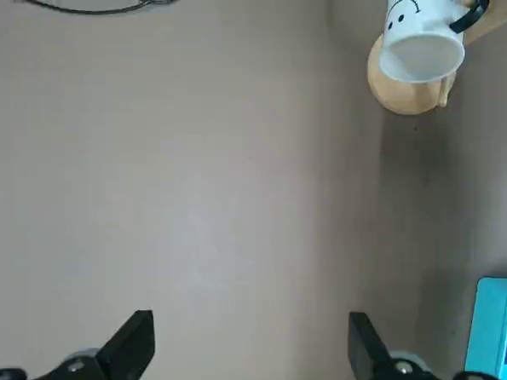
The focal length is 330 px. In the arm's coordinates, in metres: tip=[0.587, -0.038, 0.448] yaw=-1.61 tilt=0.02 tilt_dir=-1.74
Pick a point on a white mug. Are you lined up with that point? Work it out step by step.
White mug: pixel (423, 47)
Where the gripper would land: (265, 205)
Offset right in the image ≈ 0.182 m
Offset up in the image ≈ 0.202 m
Image right, in the arm's axes = (cos(yaw), sin(yaw)) = (cos(-1.61), sin(-1.61)) = (-0.039, -0.999)
Image up, in the arm's axes = (-sin(yaw), cos(yaw)) = (0.999, -0.039)
Move = offset right · image right + offset up · image up = 0.182 · (-0.039, -0.999) + 0.202 · (0.999, -0.039) = (0.195, -0.190) m
Target = tip + move = (0.587, -0.038) + (0.195, -0.190) = (0.782, -0.228) m
Distance to move = √(0.195² + (-0.190)²) = 0.272 m
Lined up (within 0.02 m)? 0.272 ≥ 0.02, so no
